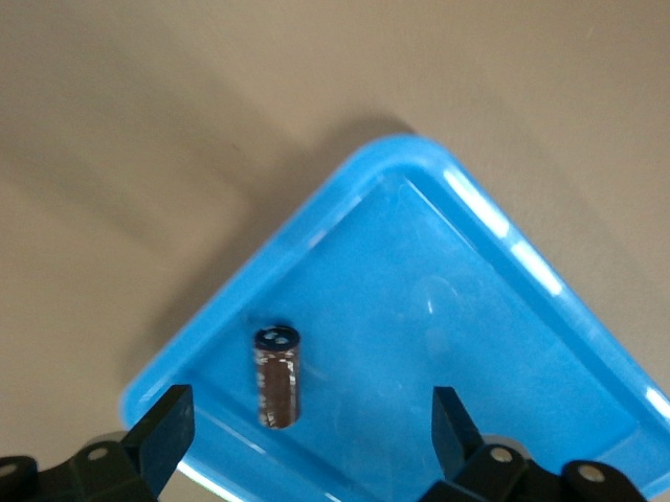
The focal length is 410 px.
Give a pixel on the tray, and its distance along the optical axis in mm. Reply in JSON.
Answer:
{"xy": [470, 303], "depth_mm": 260}

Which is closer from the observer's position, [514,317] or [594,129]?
[594,129]

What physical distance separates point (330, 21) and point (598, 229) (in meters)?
0.196

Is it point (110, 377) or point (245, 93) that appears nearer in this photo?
point (245, 93)

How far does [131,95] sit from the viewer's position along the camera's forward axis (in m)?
0.212

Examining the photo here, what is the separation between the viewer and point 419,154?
0.195m

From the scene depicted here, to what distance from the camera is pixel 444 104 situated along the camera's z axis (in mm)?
217

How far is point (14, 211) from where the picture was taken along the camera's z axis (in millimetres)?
234

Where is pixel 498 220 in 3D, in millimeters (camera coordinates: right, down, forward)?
(82, -18, 208)

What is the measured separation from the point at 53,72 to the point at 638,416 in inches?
16.85

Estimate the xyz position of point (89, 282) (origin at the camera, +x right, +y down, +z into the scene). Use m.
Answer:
(-0.156, 0.017, 0.252)

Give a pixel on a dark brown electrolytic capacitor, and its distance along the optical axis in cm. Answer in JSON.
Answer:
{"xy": [277, 377], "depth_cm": 24.7}

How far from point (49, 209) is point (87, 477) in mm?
194

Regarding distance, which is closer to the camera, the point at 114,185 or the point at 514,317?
the point at 114,185

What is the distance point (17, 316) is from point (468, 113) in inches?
11.99

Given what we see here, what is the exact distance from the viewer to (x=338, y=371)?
0.912 ft

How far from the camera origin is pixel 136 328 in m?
0.265

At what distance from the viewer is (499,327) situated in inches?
10.52

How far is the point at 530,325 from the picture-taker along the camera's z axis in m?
0.267
